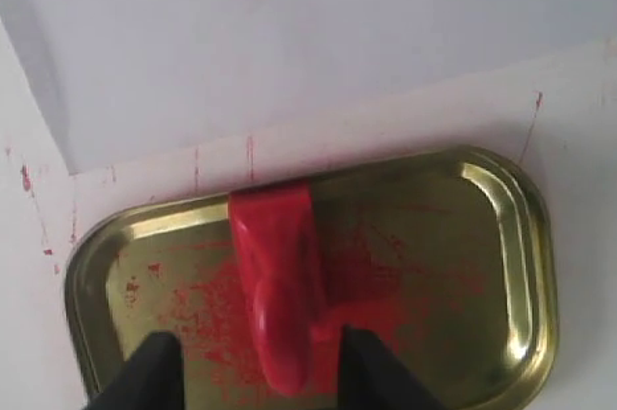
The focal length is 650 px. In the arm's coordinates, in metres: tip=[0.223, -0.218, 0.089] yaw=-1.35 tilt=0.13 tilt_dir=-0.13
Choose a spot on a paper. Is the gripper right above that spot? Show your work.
Paper: pixel (166, 32)
Spot straight below the gripper: (253, 319)
Gap right in the image ≈ -0.021 m
Gap up in the image ≈ 0.062 m
Image right, in the arm's axes = (cos(yaw), sin(yaw)) = (cos(-1.35), sin(-1.35)) = (0.219, -0.976)
Image up, in the arm's axes = (-sin(yaw), cos(yaw)) = (0.976, 0.219)
Move = gap right · image right + gap up · image up = -0.021 · (0.219, -0.976) + 0.062 · (0.976, 0.219) = (0.056, 0.034) m
New position = tip + move = (0.223, -0.218) + (0.056, 0.034) = (0.279, -0.184) m
Distance to move = √(0.056² + 0.034²) = 0.066 m
Lined up (within 0.02 m)? 0.066 ≥ 0.02, so no
